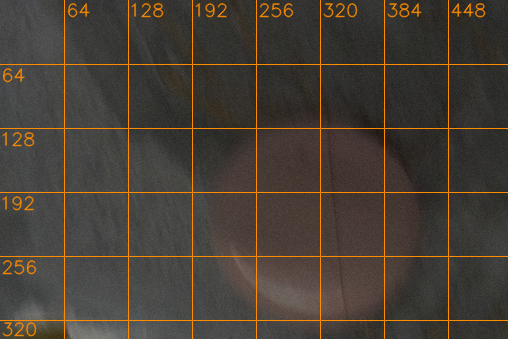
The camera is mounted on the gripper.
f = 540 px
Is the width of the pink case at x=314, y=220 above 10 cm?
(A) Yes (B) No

(B) No

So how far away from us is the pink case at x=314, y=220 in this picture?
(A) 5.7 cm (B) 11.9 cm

(B) 11.9 cm

